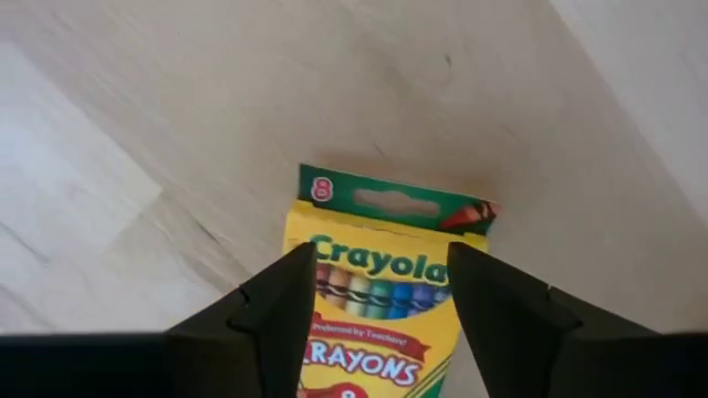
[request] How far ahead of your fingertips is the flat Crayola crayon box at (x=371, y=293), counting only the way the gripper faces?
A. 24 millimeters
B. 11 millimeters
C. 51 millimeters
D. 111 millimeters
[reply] B.
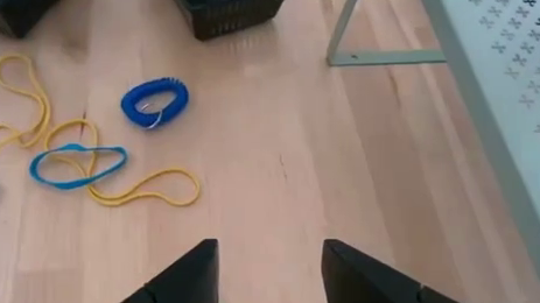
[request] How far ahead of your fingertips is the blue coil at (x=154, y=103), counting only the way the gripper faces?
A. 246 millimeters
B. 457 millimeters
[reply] A.
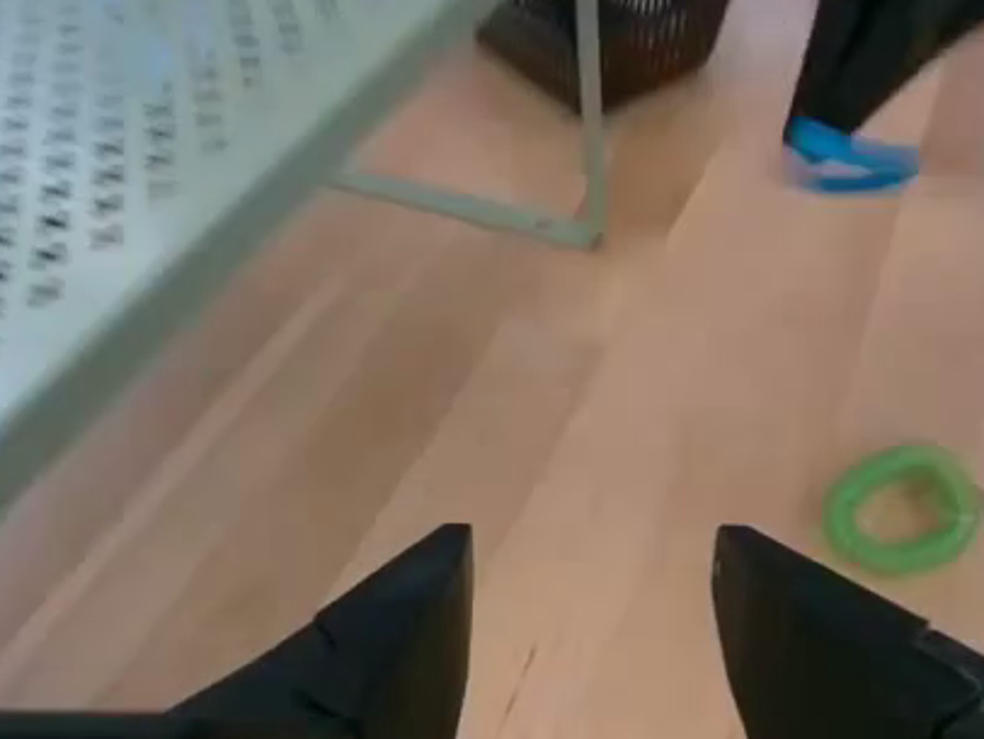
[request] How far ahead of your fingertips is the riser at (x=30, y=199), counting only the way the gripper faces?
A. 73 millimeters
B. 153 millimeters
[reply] A.
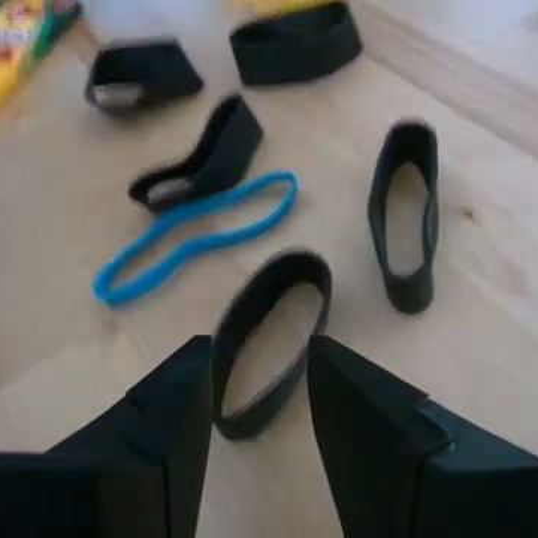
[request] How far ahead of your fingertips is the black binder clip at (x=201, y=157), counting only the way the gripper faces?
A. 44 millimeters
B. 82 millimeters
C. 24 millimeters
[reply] B.
